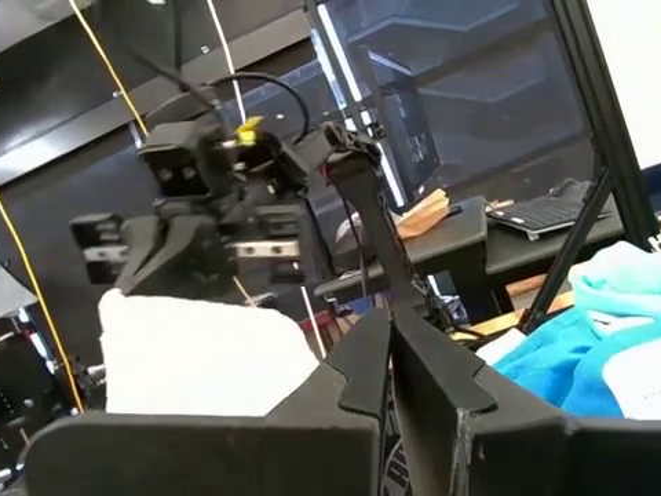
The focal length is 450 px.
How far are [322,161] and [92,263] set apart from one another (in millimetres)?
299

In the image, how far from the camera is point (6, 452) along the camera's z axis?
10.420ft

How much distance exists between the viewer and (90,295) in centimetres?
338.6

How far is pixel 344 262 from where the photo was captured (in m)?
1.191

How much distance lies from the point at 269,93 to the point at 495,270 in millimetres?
2592

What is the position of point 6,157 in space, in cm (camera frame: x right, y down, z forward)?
(-237.4, -66.0, 327.4)

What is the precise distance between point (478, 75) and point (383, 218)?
2.758 metres

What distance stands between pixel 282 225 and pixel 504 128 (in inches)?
122.29

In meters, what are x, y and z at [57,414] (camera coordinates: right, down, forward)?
(-1.303, 0.791, 2.117)

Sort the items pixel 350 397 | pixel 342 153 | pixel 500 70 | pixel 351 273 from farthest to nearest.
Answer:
pixel 500 70 → pixel 351 273 → pixel 342 153 → pixel 350 397

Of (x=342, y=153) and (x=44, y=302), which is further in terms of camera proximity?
(x=44, y=302)

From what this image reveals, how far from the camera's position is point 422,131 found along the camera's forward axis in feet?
4.807

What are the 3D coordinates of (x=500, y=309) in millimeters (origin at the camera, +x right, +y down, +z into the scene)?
(403, 145, 1048)

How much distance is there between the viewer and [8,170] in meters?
3.286

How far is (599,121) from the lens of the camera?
2.116ft

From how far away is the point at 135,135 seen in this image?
125.85 inches

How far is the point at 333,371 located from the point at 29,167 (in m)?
3.935

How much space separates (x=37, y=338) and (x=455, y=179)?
2672 mm

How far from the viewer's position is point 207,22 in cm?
306.2

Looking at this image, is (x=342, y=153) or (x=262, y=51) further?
(x=262, y=51)

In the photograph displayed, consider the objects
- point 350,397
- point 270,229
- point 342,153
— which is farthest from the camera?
point 342,153

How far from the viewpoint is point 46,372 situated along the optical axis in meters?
2.097

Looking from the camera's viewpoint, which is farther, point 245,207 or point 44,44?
point 44,44
